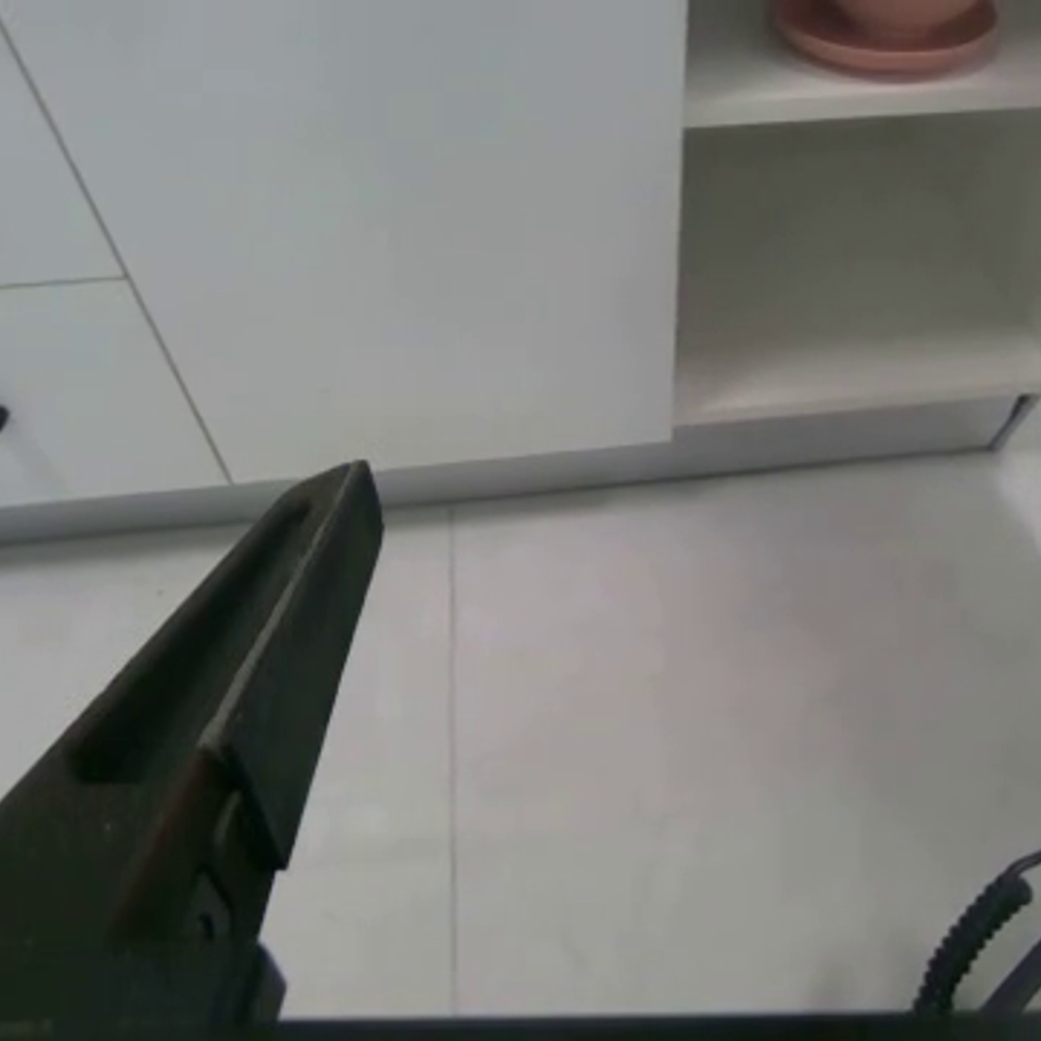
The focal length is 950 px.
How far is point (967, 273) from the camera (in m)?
1.005
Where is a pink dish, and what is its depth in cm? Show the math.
Location: (900, 59)
Endpoints: (785, 39), (996, 39)
Apparent size = 996 - 785 = 211 px
Physical size ≈ 15.3 cm
Depth = focal length × physical size / apparent size = 950 × 15.3 / 211 = 68.9 cm
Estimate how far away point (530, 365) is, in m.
0.767
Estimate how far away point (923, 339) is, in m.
0.940
